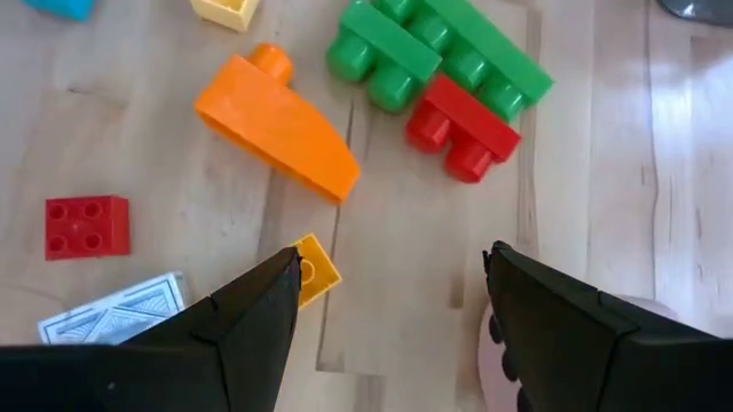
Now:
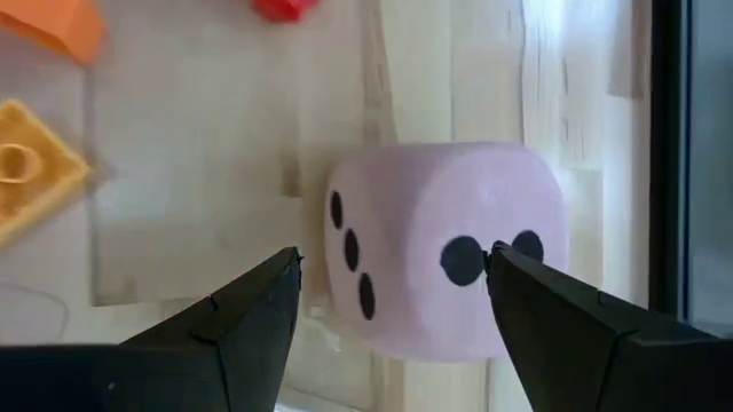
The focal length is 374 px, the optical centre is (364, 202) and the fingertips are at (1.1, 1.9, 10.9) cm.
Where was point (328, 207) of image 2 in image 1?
[486, 323]
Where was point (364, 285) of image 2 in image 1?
[521, 396]
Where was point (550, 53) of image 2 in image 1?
[682, 205]
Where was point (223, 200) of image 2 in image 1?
[408, 306]
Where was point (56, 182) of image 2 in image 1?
[325, 286]
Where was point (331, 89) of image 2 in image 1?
[492, 230]
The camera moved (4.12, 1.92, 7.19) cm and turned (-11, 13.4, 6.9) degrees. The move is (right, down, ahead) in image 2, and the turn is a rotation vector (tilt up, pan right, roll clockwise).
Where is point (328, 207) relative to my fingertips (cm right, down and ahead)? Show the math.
Same point in image 1: (486, 323)
Lens distortion: small
Without the rotation = (486, 323) rotated by (11, -13.4, -6.9) degrees = (400, 234)
Parallax in x = 400 − 328 = 72 px
Pixels from centre = 400 − 364 = 36 px
Depth = (focal length × move right − pixels from centre × move ahead) ÷ parallax = (374 × 4.12 − 36 × 7.19) ÷ 72 = (1540.88 − 258.84) ÷ 72 = 1282.04 ÷ 72 = 17.8 cm
Right of the camera = (x − centre x) × depth ÷ focal length = (328 − 364) × 17.8 ÷ 374 = -1.7 cm
Down from the camera = (y − centre y) × depth ÷ focal length = (207 − 202) × 17.8 ÷ 374 = 0.2 cm
From the fingertips = (right, down, depth) − fingertips = (-1.7, 0.2, 17.8) − (1.1, 1.9, 10.9) = (-2.8, -1.7, 6.9) cm
Between the fingers? no
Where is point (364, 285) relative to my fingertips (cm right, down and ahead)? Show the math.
Same point in image 1: (521, 396)
Lens distortion: small
Without the rotation = (521, 396) rotated by (11, -13.4, -6.9) degrees = (434, 290)
Parallax in x = 434 − 364 = 70 px
Pixels from centre = 434 − 364 = 70 px
Depth = (focal length × move right − pixels from centre × move ahead) ÷ parallax = (374 × 4.12 − 70 × 7.19) ÷ 70 = (1540.88 − 503.3) ÷ 70 = 1037.58 ÷ 70 = 14.8 cm
Right of the camera = (x − centre x) × depth ÷ focal length = (364 − 364) × 14.8 ÷ 374 = 0.0 cm
Down from the camera = (y − centre y) × depth ÷ focal length = (285 − 202) × 14.8 ÷ 374 = 3.3 cm
From the fingertips = (right, down, depth) − fingertips = (0.0, 3.3, 14.8) − (1.1, 1.9, 10.9) = (-1.1, 1.4, 3.9) cm
Between the fingers? no
